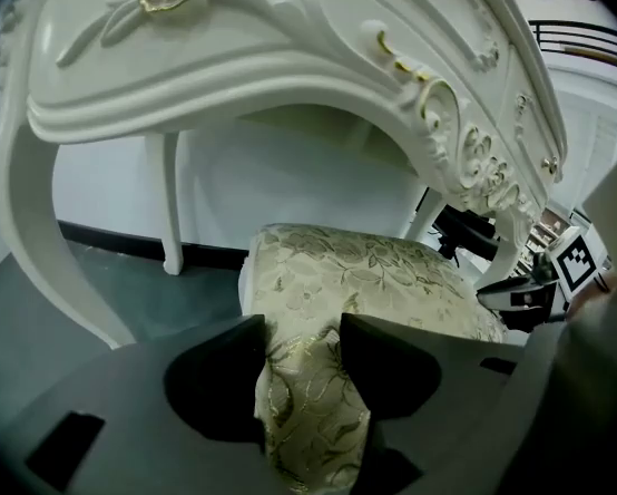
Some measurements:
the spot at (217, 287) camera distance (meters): 0.545
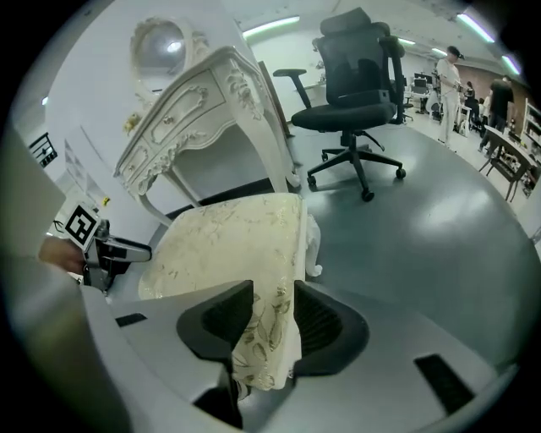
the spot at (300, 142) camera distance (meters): 1.410
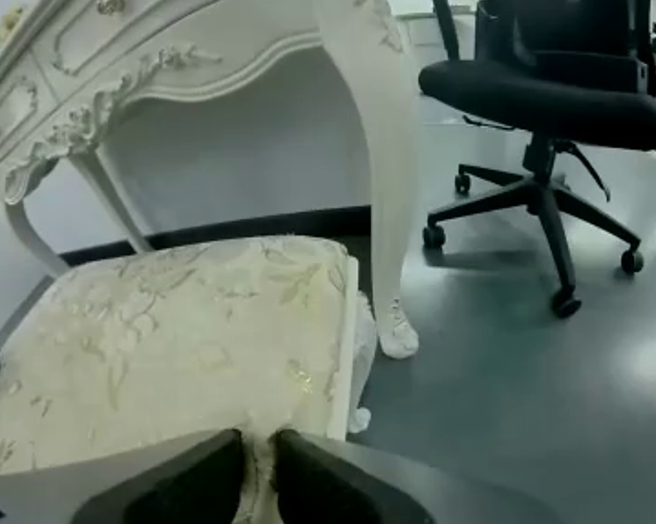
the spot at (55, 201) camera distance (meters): 0.872
